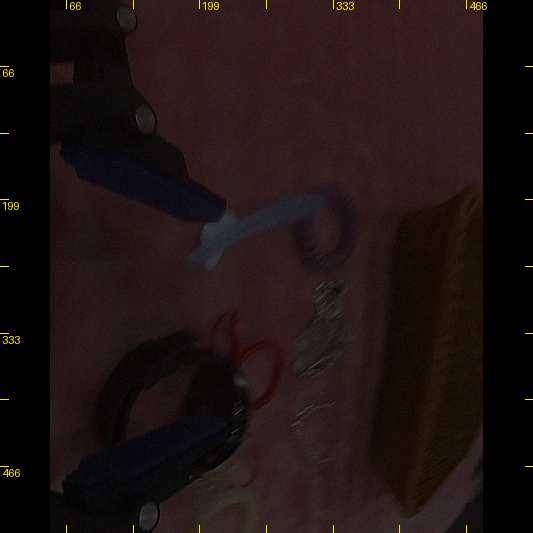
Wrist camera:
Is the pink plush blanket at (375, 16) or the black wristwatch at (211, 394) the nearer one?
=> The black wristwatch
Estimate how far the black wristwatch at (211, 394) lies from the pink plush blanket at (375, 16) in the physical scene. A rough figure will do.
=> 262 millimetres
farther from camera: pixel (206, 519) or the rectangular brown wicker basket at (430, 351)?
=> The rectangular brown wicker basket at (430, 351)
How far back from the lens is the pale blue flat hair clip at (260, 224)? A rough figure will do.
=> 176 millimetres
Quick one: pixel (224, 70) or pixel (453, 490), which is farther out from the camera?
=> Pixel (453, 490)
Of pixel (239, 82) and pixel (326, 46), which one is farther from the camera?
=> Pixel (326, 46)
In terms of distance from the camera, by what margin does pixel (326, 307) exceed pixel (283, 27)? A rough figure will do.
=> 43 millimetres
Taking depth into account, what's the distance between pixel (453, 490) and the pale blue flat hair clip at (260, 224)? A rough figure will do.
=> 558 millimetres
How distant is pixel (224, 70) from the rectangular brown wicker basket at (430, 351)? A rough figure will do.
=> 206 millimetres
